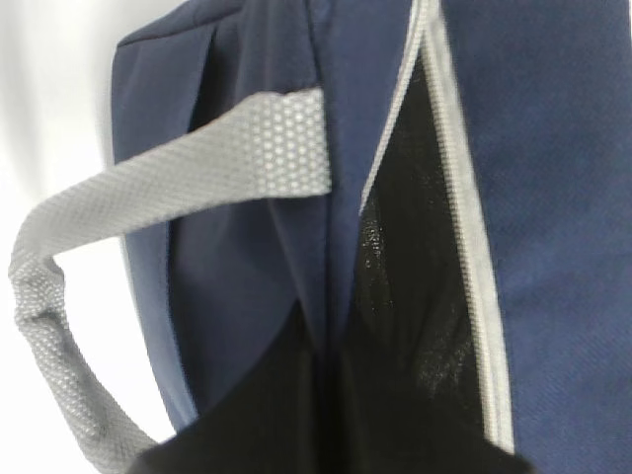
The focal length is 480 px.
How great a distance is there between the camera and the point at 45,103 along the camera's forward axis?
24.8 centimetres

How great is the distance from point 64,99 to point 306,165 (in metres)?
0.21

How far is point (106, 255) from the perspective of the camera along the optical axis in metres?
0.27

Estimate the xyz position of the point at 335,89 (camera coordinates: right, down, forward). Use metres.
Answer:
(0.004, -0.025, 0.093)

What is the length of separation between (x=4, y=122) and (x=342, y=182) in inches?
8.73

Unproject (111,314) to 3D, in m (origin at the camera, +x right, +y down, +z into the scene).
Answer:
(-0.113, 0.051, 0.270)

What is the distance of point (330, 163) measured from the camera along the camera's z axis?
0.308 feet

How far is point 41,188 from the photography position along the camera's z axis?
0.25 m

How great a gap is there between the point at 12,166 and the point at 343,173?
0.718ft

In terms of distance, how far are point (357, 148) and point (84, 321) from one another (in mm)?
228

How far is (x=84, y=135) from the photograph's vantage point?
10.04 inches

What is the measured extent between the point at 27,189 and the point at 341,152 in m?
0.22

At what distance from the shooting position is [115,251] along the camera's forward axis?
0.874 feet

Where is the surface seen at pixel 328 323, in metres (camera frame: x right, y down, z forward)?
(0.002, 0.020, 0.095)

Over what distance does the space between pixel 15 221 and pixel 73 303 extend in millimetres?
51

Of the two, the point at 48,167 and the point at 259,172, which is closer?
the point at 259,172

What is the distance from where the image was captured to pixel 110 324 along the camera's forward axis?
10.62 inches

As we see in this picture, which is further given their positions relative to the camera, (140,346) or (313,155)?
(140,346)

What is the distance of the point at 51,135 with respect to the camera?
25.0cm

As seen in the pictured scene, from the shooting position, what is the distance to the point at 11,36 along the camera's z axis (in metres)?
0.24
